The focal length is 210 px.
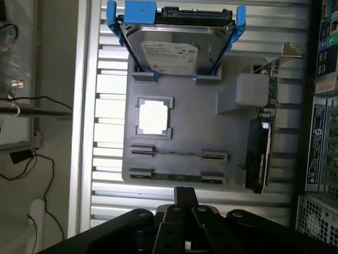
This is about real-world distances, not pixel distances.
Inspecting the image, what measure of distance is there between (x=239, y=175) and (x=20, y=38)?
1.265 metres

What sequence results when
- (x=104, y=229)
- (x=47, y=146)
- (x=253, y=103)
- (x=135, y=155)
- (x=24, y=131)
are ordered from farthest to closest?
(x=47, y=146) → (x=24, y=131) → (x=135, y=155) → (x=253, y=103) → (x=104, y=229)

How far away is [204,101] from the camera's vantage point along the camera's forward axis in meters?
0.323

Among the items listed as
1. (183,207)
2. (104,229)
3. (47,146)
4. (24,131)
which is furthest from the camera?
(47,146)

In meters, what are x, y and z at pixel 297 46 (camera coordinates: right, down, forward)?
(0.202, -0.130, 0.323)

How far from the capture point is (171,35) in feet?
0.620

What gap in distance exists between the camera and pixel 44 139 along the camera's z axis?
119.2 centimetres

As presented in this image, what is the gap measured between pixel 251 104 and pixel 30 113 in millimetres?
472

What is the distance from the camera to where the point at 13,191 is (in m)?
1.212

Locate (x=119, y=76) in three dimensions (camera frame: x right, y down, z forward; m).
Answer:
(-0.080, -0.085, 0.336)

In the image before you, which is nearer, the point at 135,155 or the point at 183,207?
the point at 183,207

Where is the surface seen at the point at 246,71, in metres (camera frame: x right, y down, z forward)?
(0.114, -0.084, 0.302)

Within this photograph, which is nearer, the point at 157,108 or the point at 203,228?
the point at 203,228

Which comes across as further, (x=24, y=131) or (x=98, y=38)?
(x=24, y=131)

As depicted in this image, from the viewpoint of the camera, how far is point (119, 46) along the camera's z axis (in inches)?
13.32

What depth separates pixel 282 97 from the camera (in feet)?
1.070

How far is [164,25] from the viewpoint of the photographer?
0.583ft

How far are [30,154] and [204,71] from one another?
124.9cm

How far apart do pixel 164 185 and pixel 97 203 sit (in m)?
0.115

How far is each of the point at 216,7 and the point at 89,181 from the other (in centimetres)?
34.9

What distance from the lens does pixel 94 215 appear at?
1.144 feet

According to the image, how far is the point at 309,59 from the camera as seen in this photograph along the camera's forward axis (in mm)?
307

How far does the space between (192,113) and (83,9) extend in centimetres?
24.3
